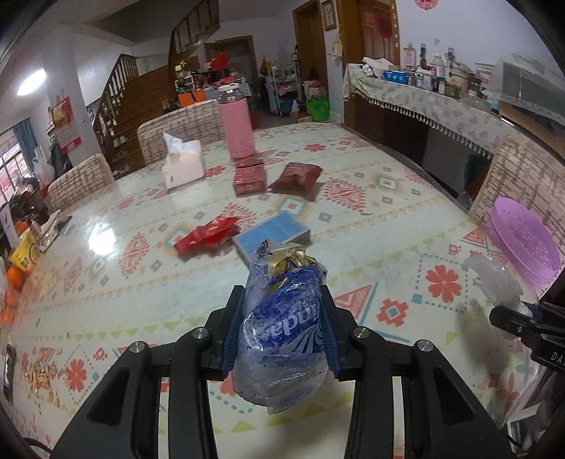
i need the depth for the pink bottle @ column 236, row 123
44.2 cm
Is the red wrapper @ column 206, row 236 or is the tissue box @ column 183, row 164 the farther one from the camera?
The tissue box
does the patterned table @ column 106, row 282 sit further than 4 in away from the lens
Yes
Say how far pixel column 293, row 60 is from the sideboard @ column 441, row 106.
338.1 cm
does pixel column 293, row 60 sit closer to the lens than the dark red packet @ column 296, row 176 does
No
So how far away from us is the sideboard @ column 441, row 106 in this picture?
73.7 cm
